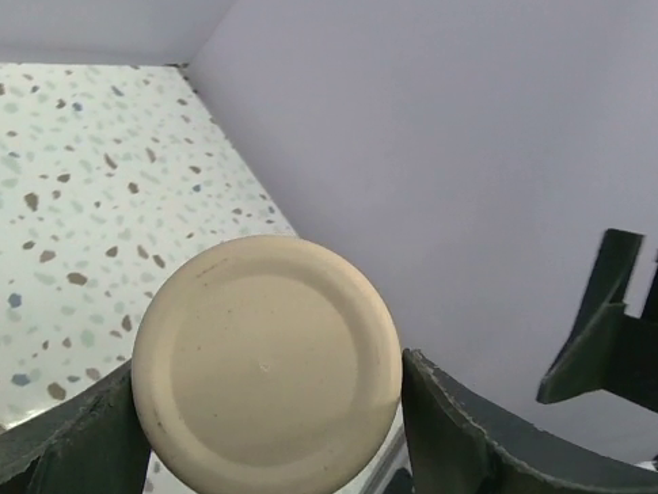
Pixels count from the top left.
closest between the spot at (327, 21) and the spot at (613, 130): spot at (613, 130)
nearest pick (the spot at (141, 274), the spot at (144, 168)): spot at (141, 274)
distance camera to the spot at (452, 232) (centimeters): 83.2
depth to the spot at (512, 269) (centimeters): 80.2
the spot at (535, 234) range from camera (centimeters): 77.5
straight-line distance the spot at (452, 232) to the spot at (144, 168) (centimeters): 46.7
